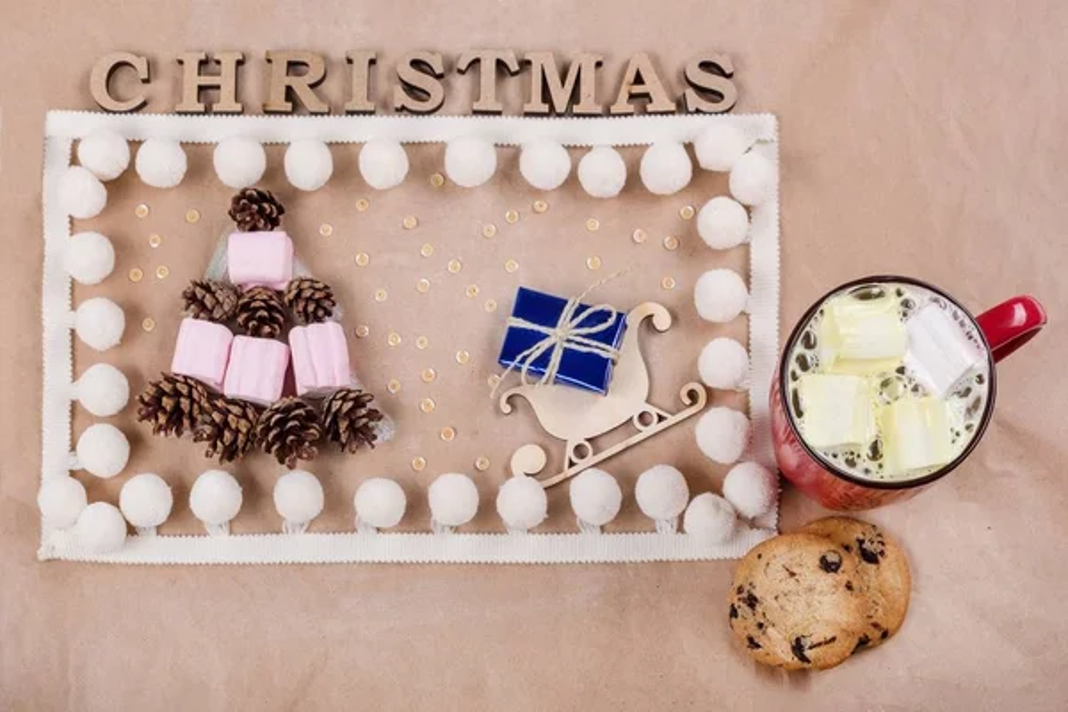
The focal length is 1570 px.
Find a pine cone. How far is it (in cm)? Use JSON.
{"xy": [289, 431], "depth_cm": 70.0}
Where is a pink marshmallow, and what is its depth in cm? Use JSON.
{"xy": [202, 351], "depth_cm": 70.7}
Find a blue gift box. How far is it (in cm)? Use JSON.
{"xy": [572, 349], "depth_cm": 71.3}
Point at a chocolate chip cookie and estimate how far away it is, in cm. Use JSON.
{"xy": [798, 602], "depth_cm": 66.6}
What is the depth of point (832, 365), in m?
0.64
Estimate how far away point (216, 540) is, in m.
0.72
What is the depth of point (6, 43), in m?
0.75
